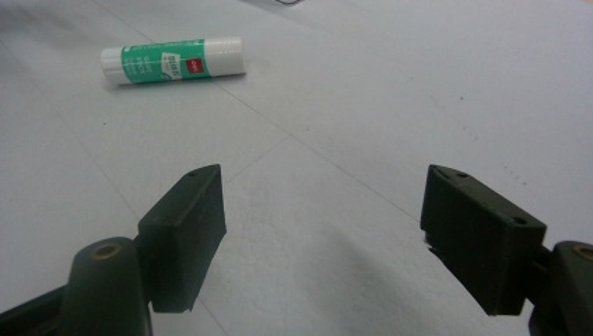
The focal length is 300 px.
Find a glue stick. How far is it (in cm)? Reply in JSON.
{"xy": [199, 59], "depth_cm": 20.4}
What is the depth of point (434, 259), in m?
0.131
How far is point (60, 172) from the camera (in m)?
0.174
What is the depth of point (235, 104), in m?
0.202
